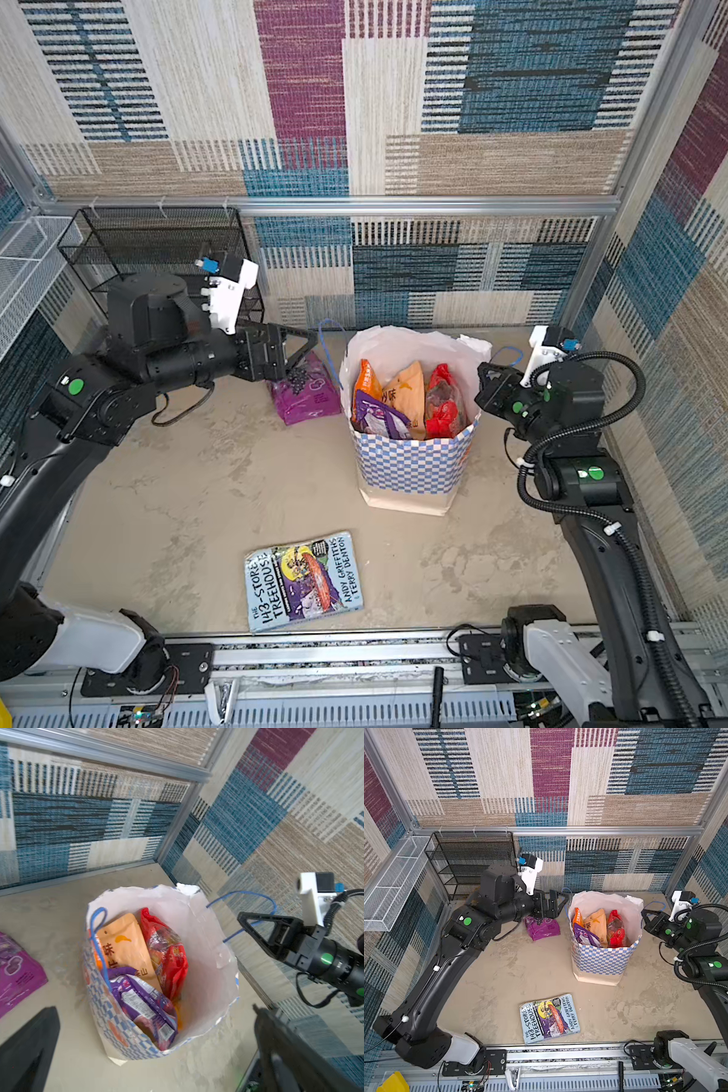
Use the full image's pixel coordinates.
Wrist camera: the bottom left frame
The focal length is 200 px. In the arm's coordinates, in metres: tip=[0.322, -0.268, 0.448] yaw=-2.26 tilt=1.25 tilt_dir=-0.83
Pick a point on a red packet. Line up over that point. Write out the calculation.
Red packet: at (168, 954)
Going straight down, the gripper lands at: (63, 1088)
Offset right in the image ≈ 0.138 m
Offset up in the image ≈ 0.194 m
Image right, in the arm's axes = (cos(yaw), sin(yaw)) = (cos(-2.26), sin(-2.26)) = (-0.636, -0.772)
Image up, in the arm's axes = (-sin(yaw), cos(yaw)) = (0.772, -0.636)
Move = offset right × image right + offset up × image up = 0.138 × (-0.636, -0.772) + 0.194 × (0.772, -0.636) = (0.062, -0.230) m
Goal = tip + move = (0.322, -0.268) + (0.062, -0.230) = (0.384, -0.498) m
Length of the move = √(0.062² + (-0.230)²) = 0.238 m
Already lined up (within 0.02 m)? 0.238 ≥ 0.02, so no
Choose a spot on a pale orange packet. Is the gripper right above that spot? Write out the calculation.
Pale orange packet: at (124, 948)
Going straight down, the gripper lands at: (63, 1088)
Offset right in the image ≈ 0.053 m
Offset up in the image ≈ 0.212 m
Image right, in the arm's axes = (cos(yaw), sin(yaw)) = (cos(-2.26), sin(-2.26)) = (-0.636, -0.772)
Image up, in the arm's axes = (-sin(yaw), cos(yaw)) = (0.772, -0.636)
Move = offset right × image right + offset up × image up = 0.053 × (-0.636, -0.772) + 0.212 × (0.772, -0.636) = (0.130, -0.176) m
Goal = tip + move = (0.322, -0.268) + (0.130, -0.176) = (0.452, -0.444) m
Length of the move = √(0.130² + (-0.176)²) = 0.219 m
Lined up (within 0.02 m)? 0.219 ≥ 0.02, so no
